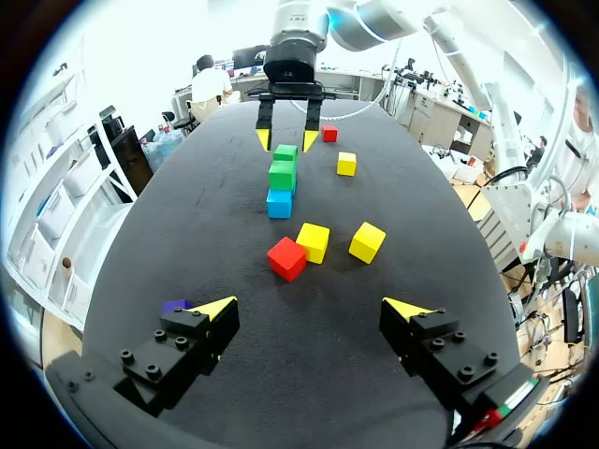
What would you say the width of the green cube @ (x=282, y=173) is? 0.033 metres
Estimate the blue cube @ (x=277, y=198)'s real width, not how big it looks in the image. 0.031 metres
